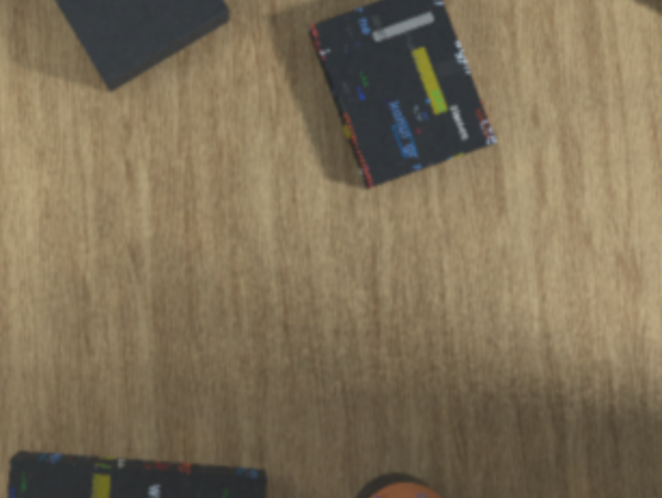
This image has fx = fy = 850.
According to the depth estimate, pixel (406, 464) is 82 cm from the camera.
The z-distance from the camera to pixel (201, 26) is 77 cm.
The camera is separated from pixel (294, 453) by 81 cm.
